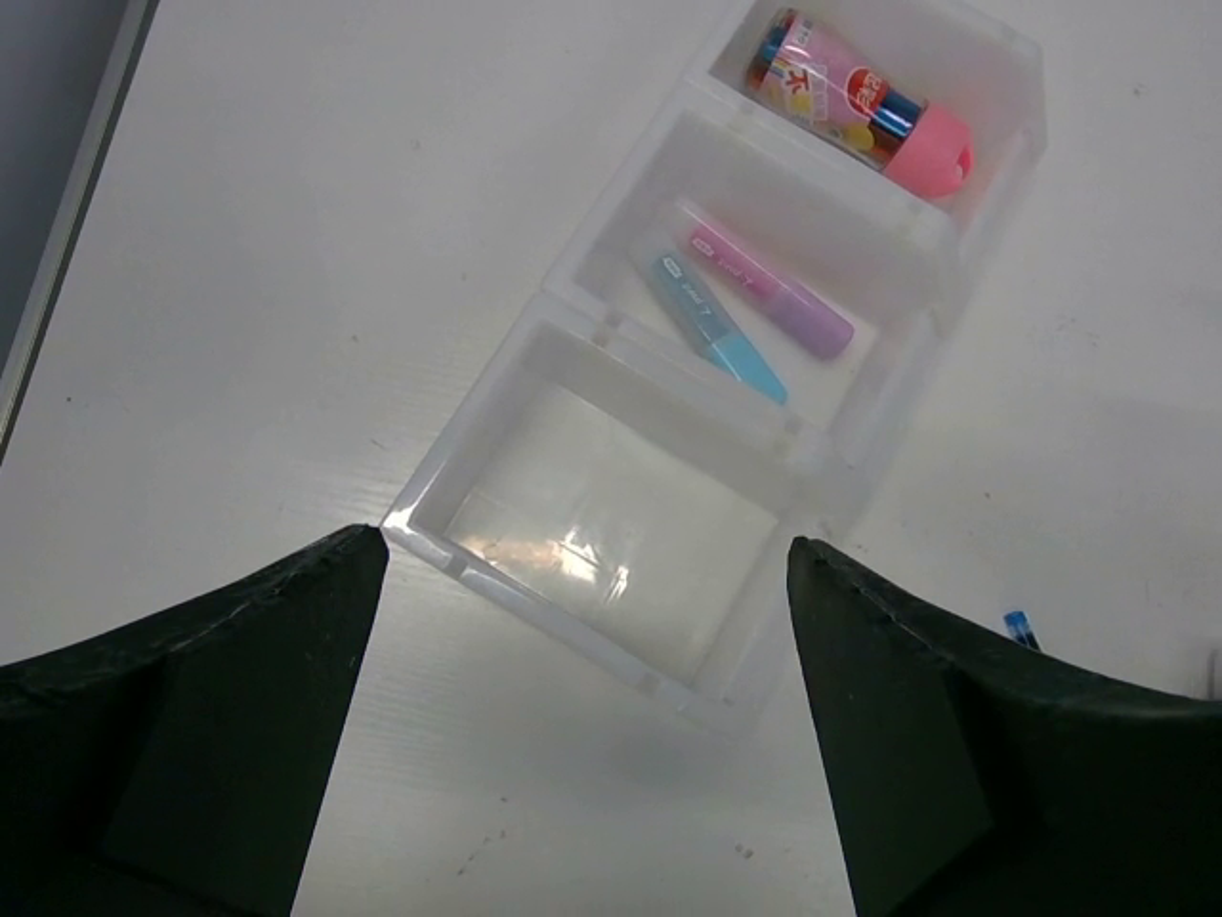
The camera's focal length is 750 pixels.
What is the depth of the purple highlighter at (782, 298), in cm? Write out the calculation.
Real size ≈ 11.4 cm
Endpoints: (675, 213), (845, 349)
Size in the image = √((845 - 675)² + (349 - 213)²) = 218 px
Depth = focal length × real size / size in the image = 750 × 11.4 / 218 = 39.2 cm
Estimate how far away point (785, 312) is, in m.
0.389
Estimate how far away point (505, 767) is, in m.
0.353
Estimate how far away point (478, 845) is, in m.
0.346
